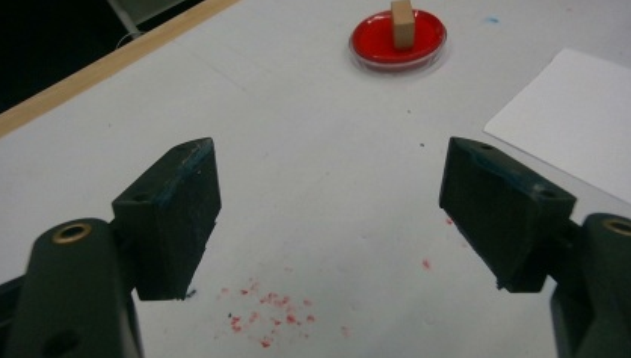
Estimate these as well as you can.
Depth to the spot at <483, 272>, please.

About 0.166m.

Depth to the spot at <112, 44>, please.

About 1.440m.

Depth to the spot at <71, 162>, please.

About 0.276m.

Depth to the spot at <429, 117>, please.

About 0.234m.

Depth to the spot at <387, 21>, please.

About 0.291m.

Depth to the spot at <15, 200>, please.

About 0.261m.

